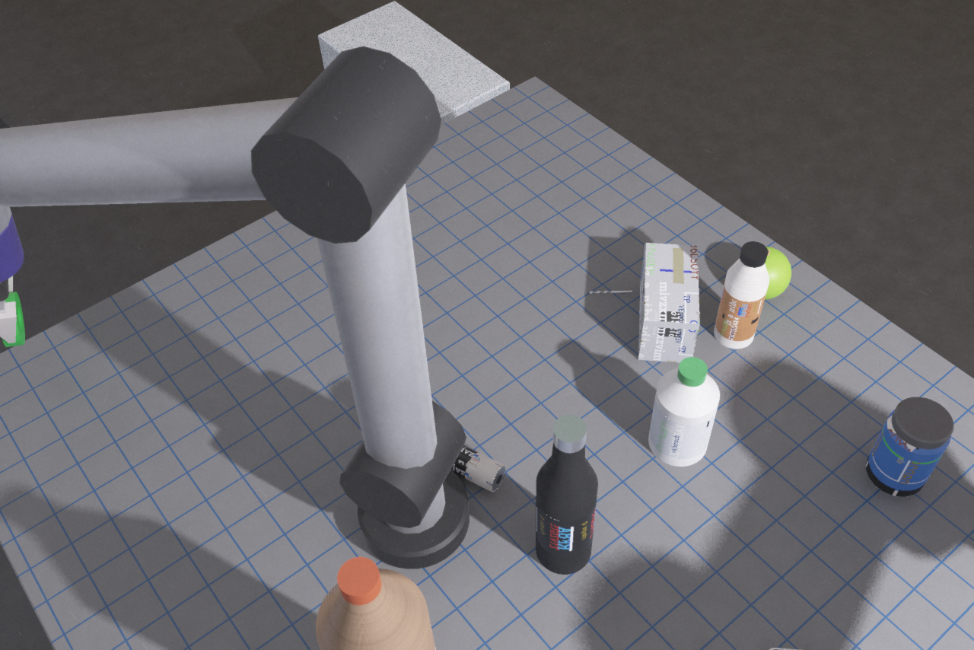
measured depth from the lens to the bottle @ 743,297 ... 44.3 in.
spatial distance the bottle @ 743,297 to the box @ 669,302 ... 3.4 in.
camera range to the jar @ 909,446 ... 38.9 in.
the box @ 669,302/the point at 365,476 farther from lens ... The box @ 669,302.
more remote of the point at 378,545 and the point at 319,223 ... The point at 378,545.
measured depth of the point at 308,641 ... 38.3 in.
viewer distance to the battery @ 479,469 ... 41.8 in.
